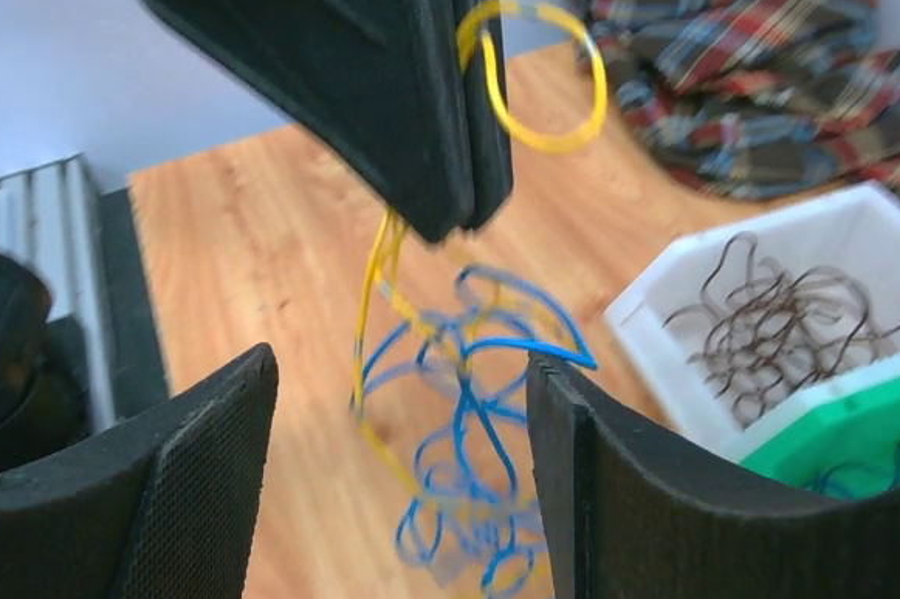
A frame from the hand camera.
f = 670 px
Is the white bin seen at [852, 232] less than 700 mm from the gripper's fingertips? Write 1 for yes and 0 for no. 1
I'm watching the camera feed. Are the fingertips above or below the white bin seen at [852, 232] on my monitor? below
